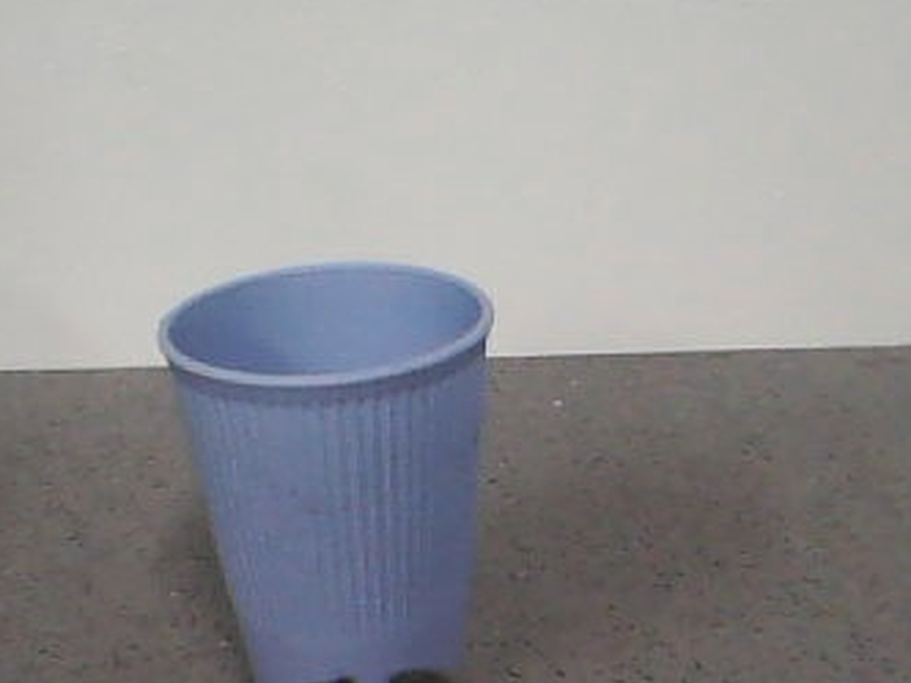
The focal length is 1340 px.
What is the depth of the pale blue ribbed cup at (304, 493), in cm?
32.6
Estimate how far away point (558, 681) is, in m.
0.367
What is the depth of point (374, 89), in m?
0.535
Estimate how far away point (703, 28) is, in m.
0.515
